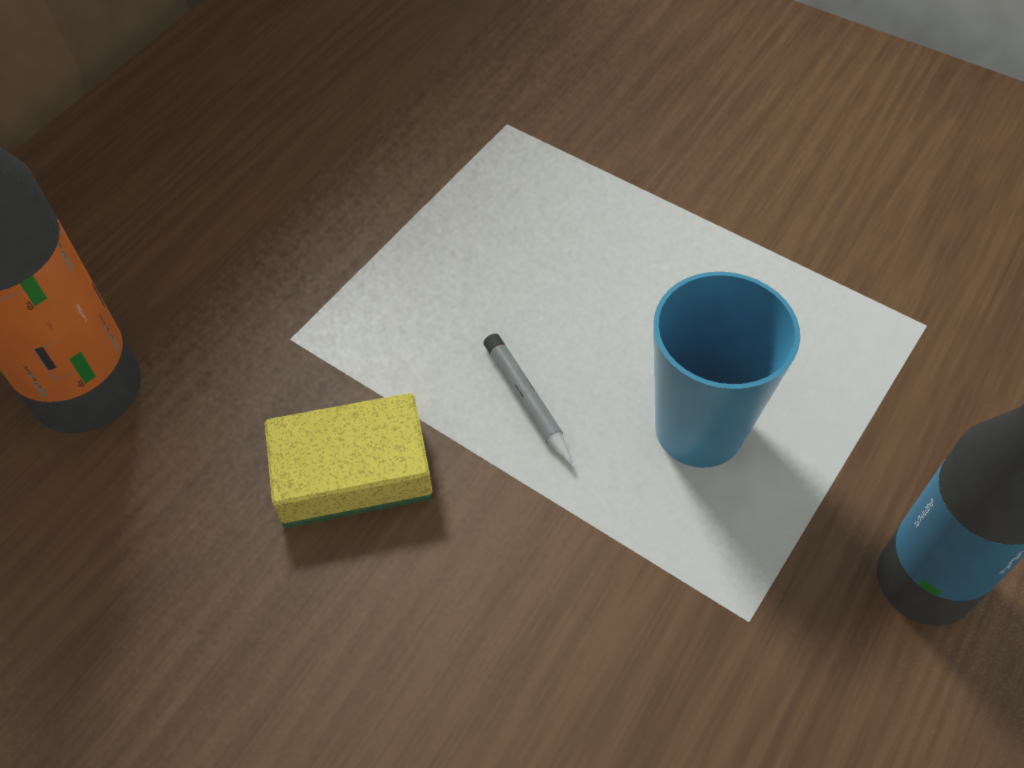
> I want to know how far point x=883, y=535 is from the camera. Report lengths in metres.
0.647m.
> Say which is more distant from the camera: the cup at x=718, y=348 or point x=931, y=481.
The cup at x=718, y=348.
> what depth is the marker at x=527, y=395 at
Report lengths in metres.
0.693m.
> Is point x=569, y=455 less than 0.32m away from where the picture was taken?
No.
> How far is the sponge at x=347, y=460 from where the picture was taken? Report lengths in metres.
0.643m.
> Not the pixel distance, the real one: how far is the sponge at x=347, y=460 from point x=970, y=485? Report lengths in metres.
0.356m.
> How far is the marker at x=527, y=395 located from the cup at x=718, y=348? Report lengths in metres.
0.130m.
